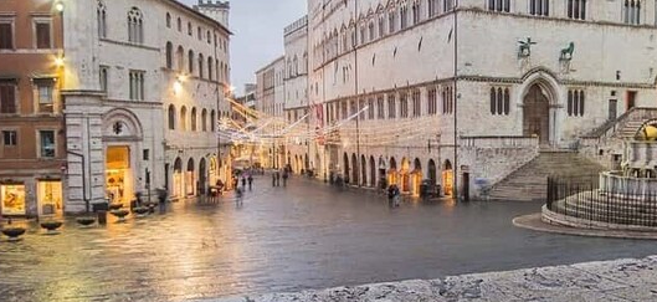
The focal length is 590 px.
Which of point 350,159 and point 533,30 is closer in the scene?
point 533,30

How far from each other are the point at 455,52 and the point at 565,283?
3188 centimetres

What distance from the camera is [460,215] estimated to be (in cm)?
2780

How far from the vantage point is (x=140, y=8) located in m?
36.6

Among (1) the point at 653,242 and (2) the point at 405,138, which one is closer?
(1) the point at 653,242

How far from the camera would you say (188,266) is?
17.3m

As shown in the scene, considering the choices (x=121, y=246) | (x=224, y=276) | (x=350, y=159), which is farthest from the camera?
(x=350, y=159)

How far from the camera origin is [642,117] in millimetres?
36093

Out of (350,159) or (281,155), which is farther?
(281,155)

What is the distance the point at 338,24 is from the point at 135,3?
2290 cm

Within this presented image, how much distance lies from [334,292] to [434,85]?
3425cm

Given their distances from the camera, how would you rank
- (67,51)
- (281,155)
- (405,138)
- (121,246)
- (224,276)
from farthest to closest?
(281,155)
(405,138)
(67,51)
(121,246)
(224,276)

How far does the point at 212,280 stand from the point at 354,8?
39285mm

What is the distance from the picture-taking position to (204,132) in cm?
4483

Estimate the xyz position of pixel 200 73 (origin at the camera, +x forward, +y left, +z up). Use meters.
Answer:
(44.49, 9.28, 5.76)

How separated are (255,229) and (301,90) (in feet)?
150

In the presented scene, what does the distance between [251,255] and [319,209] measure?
14201mm

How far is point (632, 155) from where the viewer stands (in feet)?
69.4

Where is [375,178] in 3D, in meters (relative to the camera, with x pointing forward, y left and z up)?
(46.78, -3.82, -2.08)

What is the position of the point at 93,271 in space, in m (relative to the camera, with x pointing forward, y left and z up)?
(17.22, 6.32, -3.23)

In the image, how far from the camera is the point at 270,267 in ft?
55.0

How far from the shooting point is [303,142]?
66.1 m

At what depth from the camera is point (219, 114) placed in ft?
161
